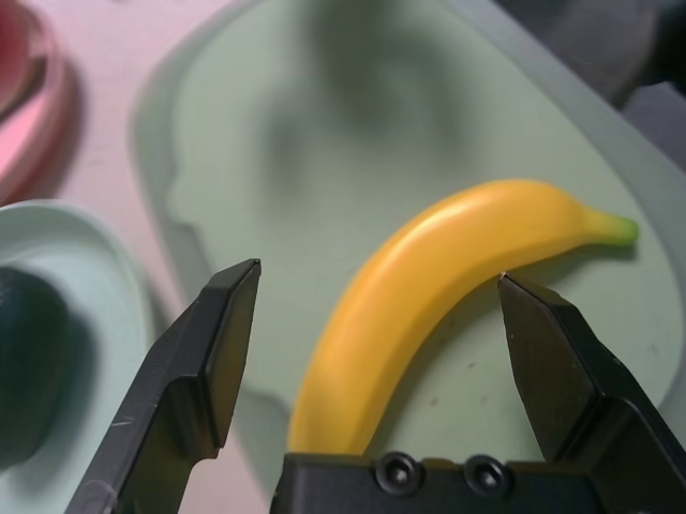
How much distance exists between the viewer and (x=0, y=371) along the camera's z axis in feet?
0.576

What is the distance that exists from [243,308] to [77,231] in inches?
7.21

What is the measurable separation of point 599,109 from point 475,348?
11.9cm

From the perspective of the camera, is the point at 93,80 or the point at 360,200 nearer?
the point at 360,200

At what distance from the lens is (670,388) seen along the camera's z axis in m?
0.146

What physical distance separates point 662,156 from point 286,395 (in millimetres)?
186

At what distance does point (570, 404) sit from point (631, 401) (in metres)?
0.012

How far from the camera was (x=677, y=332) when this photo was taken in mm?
151

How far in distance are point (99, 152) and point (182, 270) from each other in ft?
0.377

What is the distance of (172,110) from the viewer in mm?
265

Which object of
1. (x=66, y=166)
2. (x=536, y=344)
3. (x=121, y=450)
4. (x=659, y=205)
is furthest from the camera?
(x=66, y=166)

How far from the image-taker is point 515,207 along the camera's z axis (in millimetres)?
155

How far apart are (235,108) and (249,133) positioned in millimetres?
22

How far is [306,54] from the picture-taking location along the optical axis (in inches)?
9.74

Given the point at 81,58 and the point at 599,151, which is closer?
the point at 599,151

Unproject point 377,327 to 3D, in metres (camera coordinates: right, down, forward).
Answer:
(0.013, 0.024, 0.153)

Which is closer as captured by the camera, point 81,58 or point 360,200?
point 360,200

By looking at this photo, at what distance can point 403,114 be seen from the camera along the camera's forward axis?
0.215 meters

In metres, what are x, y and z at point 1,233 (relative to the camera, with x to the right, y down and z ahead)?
(-0.199, -0.015, 0.245)

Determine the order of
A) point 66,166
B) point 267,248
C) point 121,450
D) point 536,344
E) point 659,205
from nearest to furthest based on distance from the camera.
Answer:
1. point 121,450
2. point 536,344
3. point 659,205
4. point 267,248
5. point 66,166

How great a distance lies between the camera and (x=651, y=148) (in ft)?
0.568

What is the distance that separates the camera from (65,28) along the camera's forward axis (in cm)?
32.8

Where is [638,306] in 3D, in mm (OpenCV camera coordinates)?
(110, 18, 157)
